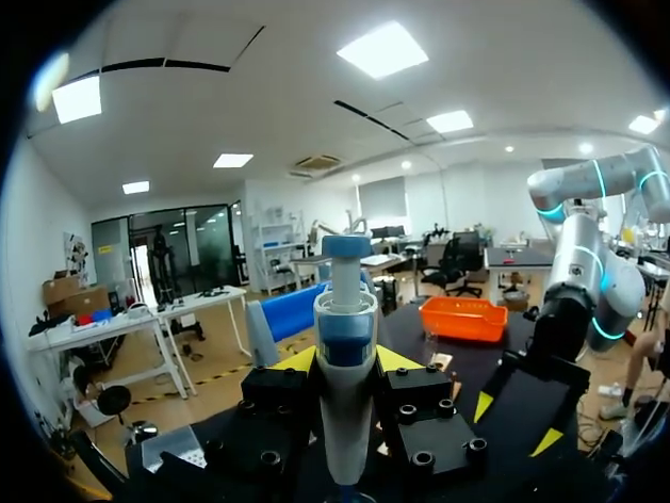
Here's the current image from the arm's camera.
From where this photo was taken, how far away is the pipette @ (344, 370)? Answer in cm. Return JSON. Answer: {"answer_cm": 8.8}
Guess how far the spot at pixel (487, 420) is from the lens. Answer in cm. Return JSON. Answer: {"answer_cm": 26.1}
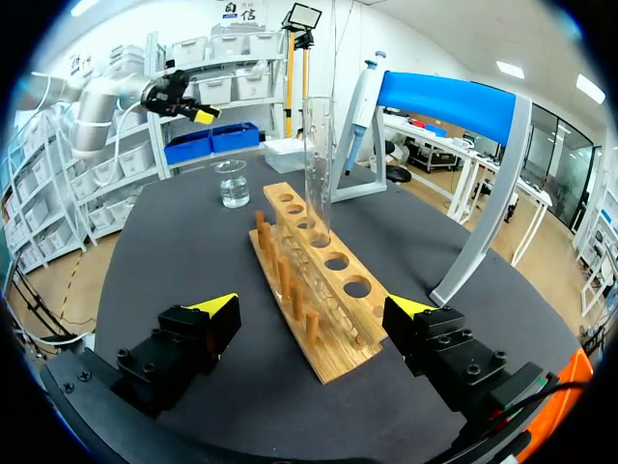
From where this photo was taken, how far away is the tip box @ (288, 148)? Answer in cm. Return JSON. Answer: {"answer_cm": 52.2}
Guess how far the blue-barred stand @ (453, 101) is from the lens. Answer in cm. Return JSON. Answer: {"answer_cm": 17.2}
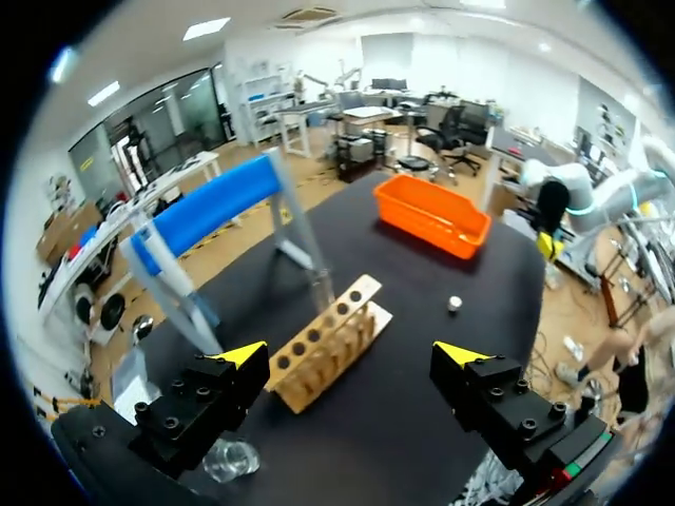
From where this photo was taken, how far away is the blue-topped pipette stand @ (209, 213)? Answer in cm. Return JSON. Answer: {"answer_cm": 27.9}
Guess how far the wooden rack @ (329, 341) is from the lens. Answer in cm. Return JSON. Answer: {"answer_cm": 32.0}
